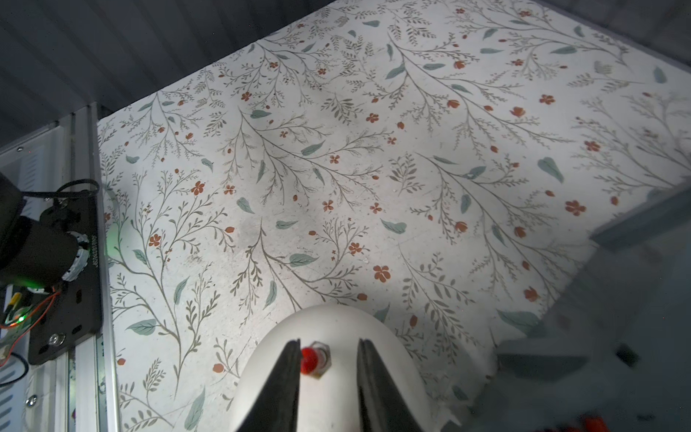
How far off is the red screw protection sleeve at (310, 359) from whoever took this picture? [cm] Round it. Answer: 11 cm
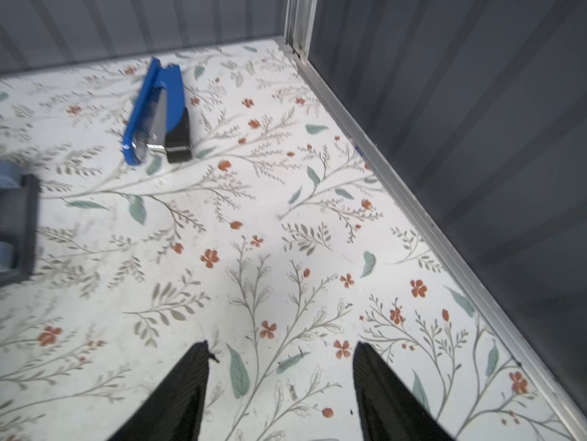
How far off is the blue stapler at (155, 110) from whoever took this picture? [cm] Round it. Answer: 27 cm
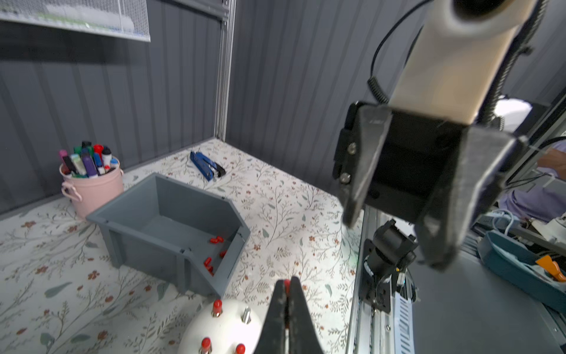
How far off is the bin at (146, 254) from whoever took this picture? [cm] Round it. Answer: 35 cm
